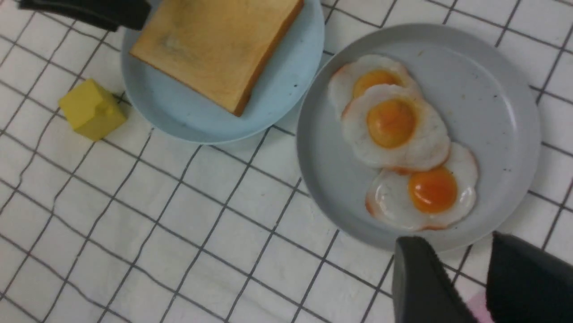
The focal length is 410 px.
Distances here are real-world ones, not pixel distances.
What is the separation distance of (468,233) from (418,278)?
250mm

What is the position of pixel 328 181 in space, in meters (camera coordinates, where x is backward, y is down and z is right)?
(-0.340, 0.011, 0.028)

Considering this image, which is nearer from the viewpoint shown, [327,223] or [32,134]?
[327,223]

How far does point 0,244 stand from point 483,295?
1.362 feet

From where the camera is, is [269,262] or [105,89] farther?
[105,89]

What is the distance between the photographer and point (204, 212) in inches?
13.85

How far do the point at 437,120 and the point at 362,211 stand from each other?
0.093 m

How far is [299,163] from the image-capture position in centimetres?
33.1

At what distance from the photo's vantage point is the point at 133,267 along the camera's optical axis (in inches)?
13.76

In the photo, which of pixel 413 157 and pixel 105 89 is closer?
pixel 413 157

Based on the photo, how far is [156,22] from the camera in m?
0.374

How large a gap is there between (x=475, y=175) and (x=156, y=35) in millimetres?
301

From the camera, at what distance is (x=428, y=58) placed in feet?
1.147

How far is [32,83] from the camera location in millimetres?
406

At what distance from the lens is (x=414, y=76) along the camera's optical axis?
349 millimetres

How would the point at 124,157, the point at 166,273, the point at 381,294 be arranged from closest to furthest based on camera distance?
the point at 381,294, the point at 166,273, the point at 124,157

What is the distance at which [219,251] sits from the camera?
343 millimetres

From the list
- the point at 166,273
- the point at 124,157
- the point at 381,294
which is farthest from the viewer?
the point at 124,157

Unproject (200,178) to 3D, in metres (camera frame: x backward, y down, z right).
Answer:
(-0.359, 0.009, -0.084)

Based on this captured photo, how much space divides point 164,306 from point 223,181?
0.373ft

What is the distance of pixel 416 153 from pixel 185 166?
199 millimetres

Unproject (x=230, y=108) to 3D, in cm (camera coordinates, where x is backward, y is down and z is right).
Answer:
(-35.0, -5.2, -5.6)

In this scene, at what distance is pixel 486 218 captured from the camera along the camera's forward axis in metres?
0.312
